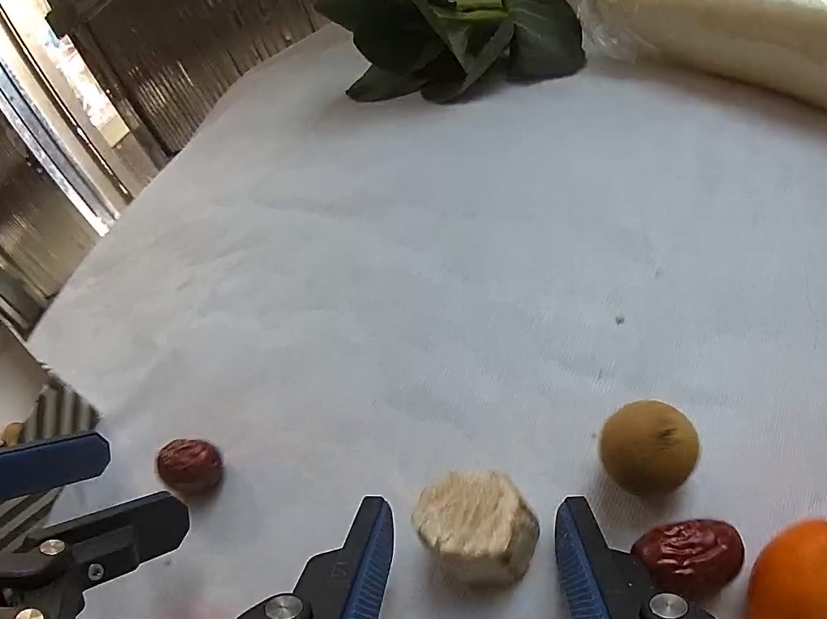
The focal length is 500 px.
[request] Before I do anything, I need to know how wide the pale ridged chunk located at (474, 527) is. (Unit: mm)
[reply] approx. 26 millimeters
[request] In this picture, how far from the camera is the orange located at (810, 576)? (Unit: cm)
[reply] approx. 8.2 centimeters
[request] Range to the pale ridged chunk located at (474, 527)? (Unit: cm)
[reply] approx. 11.3 centimeters
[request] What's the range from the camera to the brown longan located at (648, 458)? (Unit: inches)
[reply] approx. 4.4 inches
